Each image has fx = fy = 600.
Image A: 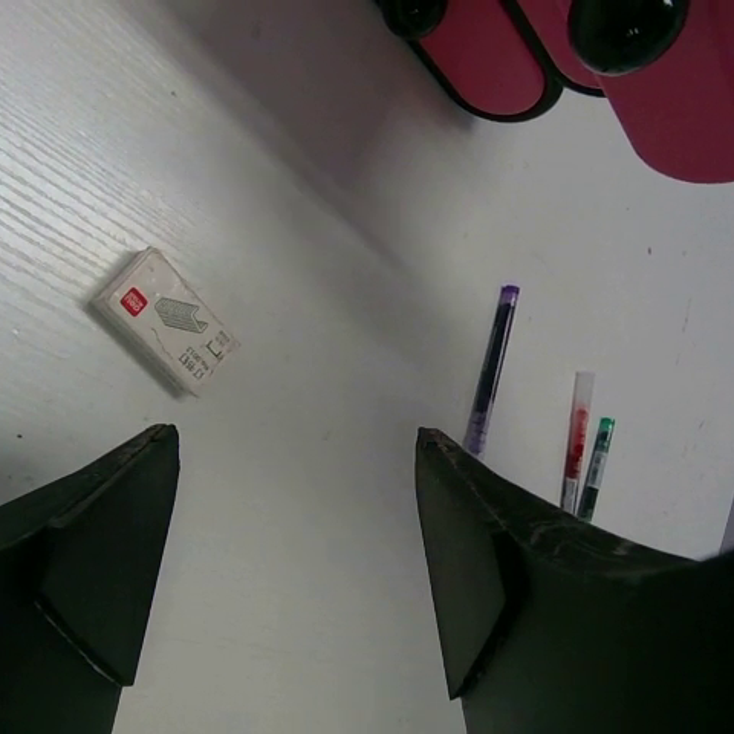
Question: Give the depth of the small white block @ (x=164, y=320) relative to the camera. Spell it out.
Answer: two hundred thirty-three millimetres

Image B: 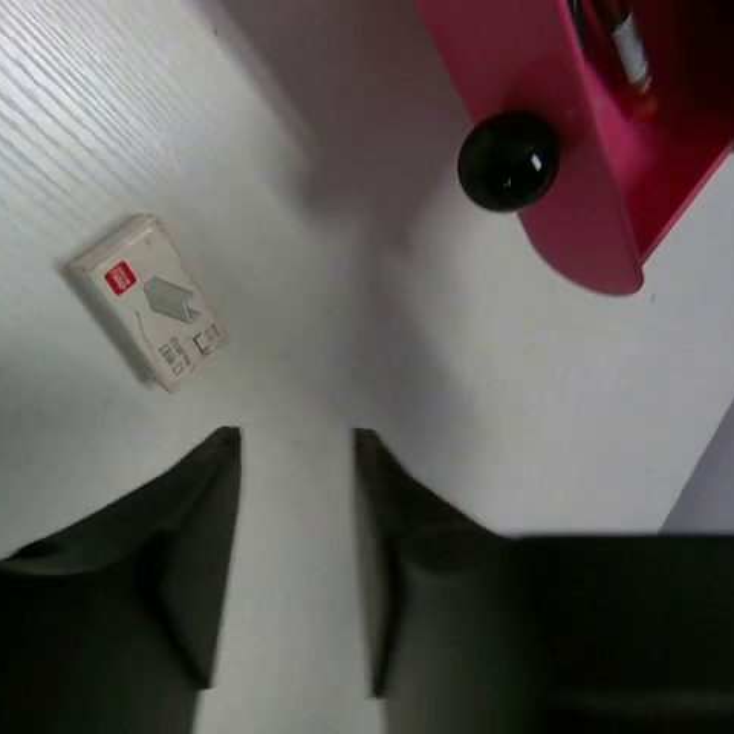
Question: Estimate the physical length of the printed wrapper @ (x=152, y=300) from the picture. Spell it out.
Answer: fifty-four millimetres

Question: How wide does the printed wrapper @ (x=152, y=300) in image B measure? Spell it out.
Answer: twenty-nine millimetres

